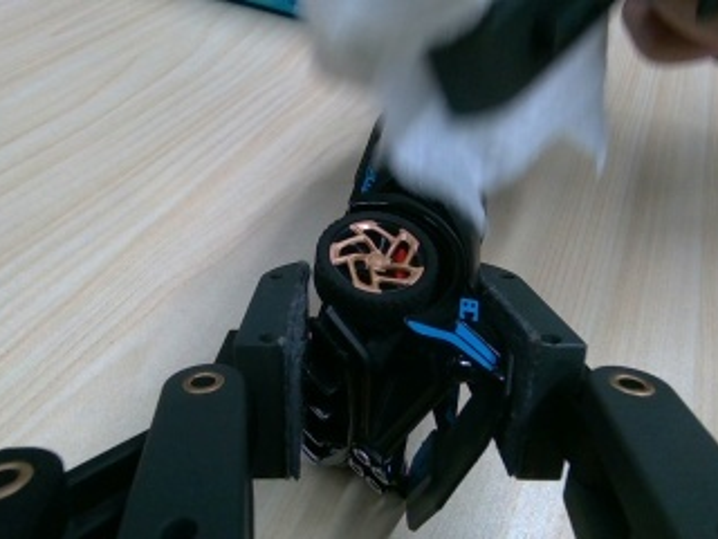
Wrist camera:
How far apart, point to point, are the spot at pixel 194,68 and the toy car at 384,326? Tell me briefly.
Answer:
Best guess: 209 millimeters.
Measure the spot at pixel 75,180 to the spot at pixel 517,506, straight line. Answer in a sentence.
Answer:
I'd say 185 millimeters.
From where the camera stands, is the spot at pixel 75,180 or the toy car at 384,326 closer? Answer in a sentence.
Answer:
Pretty sure it's the toy car at 384,326.
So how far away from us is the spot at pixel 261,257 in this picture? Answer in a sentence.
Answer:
That's 169 millimeters.
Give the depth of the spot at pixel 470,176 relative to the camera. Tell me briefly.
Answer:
About 101 millimeters from the camera.
